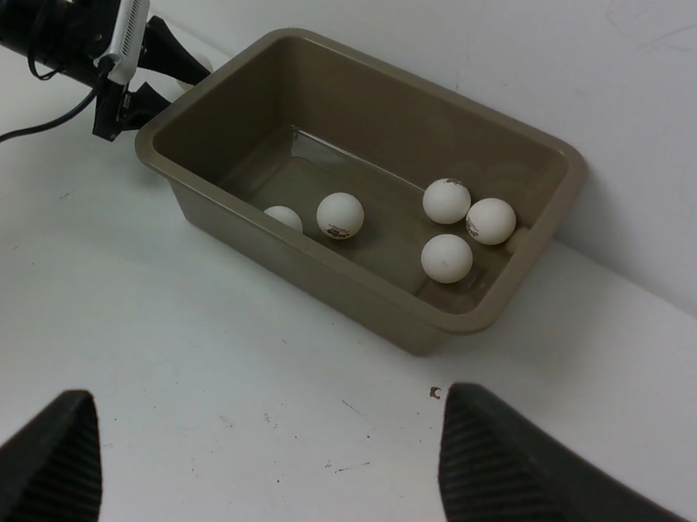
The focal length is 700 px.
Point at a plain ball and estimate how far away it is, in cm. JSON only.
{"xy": [445, 194], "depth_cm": 59.5}
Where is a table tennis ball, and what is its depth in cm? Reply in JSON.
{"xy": [339, 209], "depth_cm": 58.5}
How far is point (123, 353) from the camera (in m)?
0.535
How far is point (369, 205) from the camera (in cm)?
63.9
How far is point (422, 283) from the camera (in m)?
0.578
